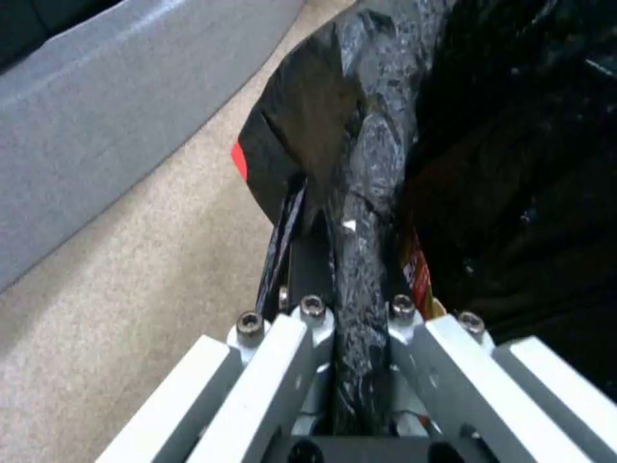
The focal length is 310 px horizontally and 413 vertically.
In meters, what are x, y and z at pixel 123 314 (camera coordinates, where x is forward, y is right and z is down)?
(0.418, -0.248, 0.085)

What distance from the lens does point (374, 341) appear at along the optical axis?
91 mm

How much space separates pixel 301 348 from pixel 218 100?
1.842 ft

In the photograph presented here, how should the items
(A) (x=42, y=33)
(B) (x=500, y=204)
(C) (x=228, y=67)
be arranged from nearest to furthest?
1. (B) (x=500, y=204)
2. (A) (x=42, y=33)
3. (C) (x=228, y=67)

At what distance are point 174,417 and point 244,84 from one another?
0.626 m

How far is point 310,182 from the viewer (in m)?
0.149

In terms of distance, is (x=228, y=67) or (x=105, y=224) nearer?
(x=105, y=224)

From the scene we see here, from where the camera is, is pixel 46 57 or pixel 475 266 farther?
pixel 46 57

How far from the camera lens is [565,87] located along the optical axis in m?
0.182

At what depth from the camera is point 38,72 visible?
0.347 m

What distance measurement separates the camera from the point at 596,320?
7.98 inches

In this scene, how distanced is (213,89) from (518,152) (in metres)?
0.493

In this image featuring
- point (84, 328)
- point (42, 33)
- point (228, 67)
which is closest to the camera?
point (42, 33)

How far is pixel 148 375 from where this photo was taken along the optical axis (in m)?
0.388

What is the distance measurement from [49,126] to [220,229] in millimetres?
228

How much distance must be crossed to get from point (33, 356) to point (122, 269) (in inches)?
4.86

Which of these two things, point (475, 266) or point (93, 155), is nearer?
point (475, 266)

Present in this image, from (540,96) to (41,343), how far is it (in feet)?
1.790

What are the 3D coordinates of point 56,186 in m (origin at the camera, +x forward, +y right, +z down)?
(0.404, -0.327, -0.044)

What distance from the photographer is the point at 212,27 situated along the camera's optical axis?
50.1 centimetres

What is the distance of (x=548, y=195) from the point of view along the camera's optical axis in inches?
8.28

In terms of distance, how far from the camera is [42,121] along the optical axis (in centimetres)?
36.1

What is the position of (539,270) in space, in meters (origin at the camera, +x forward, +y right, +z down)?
(0.226, 0.169, 0.022)
